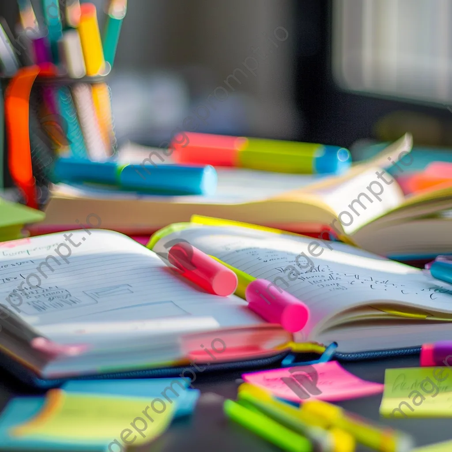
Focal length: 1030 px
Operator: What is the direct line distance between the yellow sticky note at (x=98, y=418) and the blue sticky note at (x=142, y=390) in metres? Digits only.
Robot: 0.033
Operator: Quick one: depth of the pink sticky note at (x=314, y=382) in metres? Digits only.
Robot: 0.522
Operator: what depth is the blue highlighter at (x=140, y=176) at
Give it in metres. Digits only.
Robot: 0.810
